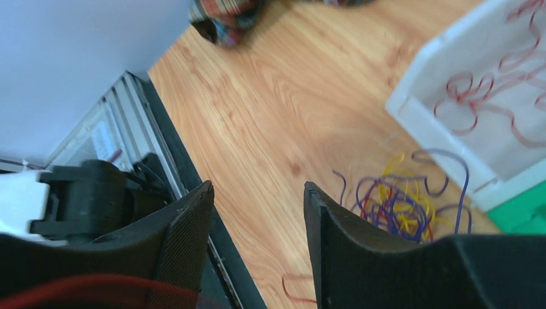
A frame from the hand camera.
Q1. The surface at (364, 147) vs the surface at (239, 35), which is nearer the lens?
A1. The nearer one is the surface at (364, 147).

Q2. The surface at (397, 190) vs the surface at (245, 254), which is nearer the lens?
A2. The nearer one is the surface at (397, 190).

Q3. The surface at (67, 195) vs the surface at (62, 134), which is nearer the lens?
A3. The nearer one is the surface at (67, 195).

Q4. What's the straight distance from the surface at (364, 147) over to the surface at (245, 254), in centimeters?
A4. Roughly 18.1 centimeters in a straight line.

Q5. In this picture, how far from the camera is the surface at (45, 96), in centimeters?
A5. 50.2 centimeters or so.

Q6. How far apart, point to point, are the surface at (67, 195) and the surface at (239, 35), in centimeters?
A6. Best guess: 28.5 centimeters.

